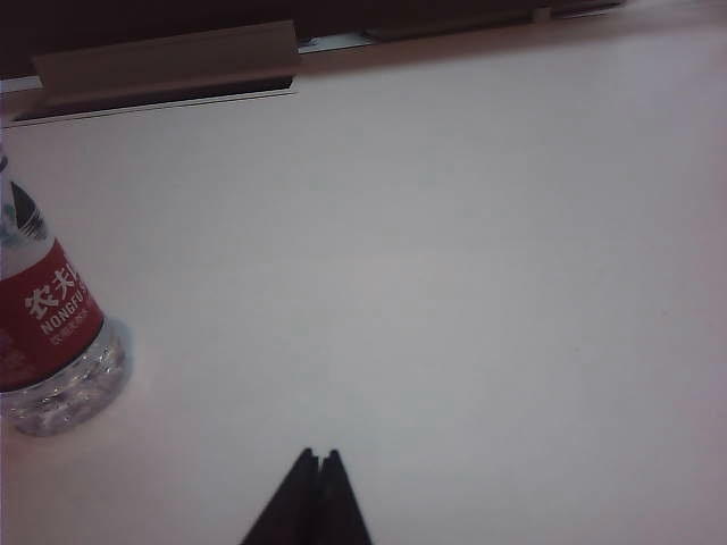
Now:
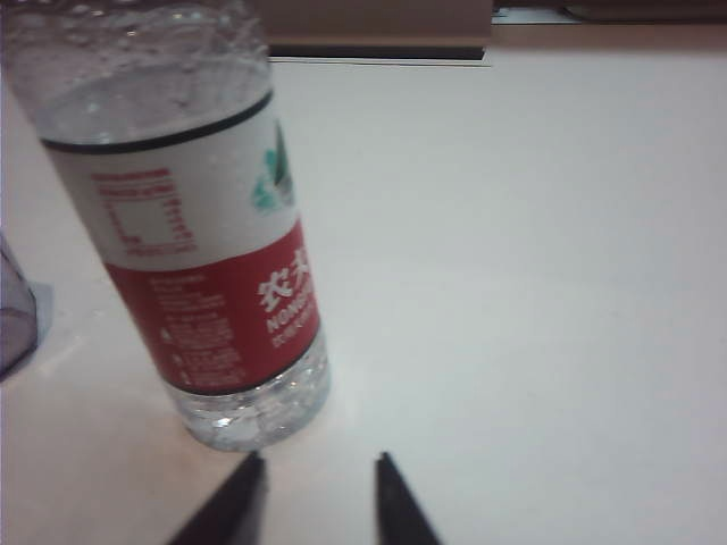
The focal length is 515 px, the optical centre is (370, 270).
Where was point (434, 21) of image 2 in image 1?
[248, 57]
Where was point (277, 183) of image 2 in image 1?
[21, 226]
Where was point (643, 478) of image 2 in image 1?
[350, 380]
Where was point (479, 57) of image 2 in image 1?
[288, 85]
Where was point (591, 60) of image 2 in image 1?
[377, 77]
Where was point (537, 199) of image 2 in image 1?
[315, 200]
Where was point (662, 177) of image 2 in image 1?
[409, 168]
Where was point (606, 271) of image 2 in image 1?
[354, 247]
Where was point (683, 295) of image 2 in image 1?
[403, 254]
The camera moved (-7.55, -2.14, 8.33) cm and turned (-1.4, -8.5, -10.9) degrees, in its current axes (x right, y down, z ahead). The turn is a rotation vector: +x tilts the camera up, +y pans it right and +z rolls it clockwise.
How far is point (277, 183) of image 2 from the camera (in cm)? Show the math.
In image 1: (21, 226)
Lens distortion: small
Without the rotation = (21, 226) rotated by (1.4, 8.5, 10.9) degrees = (136, 164)
Shift in x = 136 - 277 = -141 px
Pixels from centre = 136 - 370 = -234 px
Depth = (focal length * move right - pixels from centre * move ahead) / shift = (515 * (-7.55) - (-234) * 8.33) / (-141) = (-3888.25 - (-1949.22)) / (-141) = -1939.03 / (-141) = 13.8 cm
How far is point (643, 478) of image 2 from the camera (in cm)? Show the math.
In image 1: (350, 380)
Lens distortion: small
Without the rotation = (350, 380) rotated by (1.4, 8.5, 10.9) degrees = (407, 369)
Shift in x = 407 - 643 = -236 px
Pixels from centre = 407 - 370 = 37 px
Depth = (focal length * move right - pixels from centre * move ahead) / shift = (515 * (-7.55) - 37 * 8.33) / (-236) = (-3888.25 - 308.21) / (-236) = -4196.46 / (-236) = 17.8 cm
